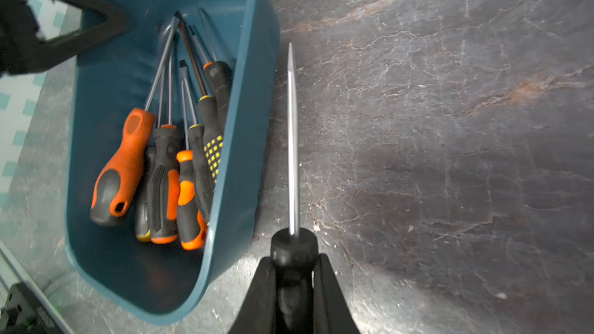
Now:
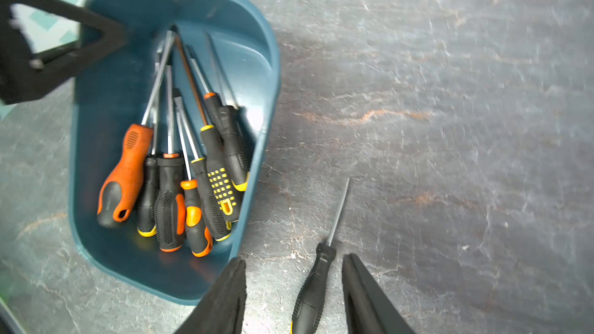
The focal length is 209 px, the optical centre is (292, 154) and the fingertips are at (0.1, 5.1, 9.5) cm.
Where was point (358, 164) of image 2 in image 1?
[392, 71]
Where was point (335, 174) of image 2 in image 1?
[357, 98]
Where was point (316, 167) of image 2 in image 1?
[326, 96]
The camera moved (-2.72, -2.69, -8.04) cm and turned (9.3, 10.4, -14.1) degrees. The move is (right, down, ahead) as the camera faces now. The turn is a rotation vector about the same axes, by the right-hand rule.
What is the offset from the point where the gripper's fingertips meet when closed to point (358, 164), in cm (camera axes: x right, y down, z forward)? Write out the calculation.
In image 1: (392, 71)
Lens distortion: small, but non-square pixels can throw off triangulation
Estimated depth ≈ 25.7 cm
Right of the camera = (x - centre x) · depth / focal length = (358 - 292) · 25.7 / 209 = 8.1 cm
Down from the camera = (y - centre y) · depth / focal length = (164 - 154) · 25.7 / 209 = 1.2 cm
Offset = (right, down, depth) - fingertips = (8.1, 1.2, 25.7) - (0.1, 5.1, 9.5) = (8.0, -3.9, 16.2) cm
Between the fingers? no
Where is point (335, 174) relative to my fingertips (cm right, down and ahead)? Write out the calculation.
In image 1: (357, 98)
Lens distortion: small, but non-square pixels can throw off triangulation
Estimated depth ≈ 25.6 cm
Right of the camera ≈ 5.3 cm
Down from the camera ≈ 2.3 cm
Offset = (right, down, depth) - fingertips = (5.3, 2.3, 25.6) - (0.1, 5.1, 9.5) = (5.2, -2.8, 16.1) cm
Between the fingers? no
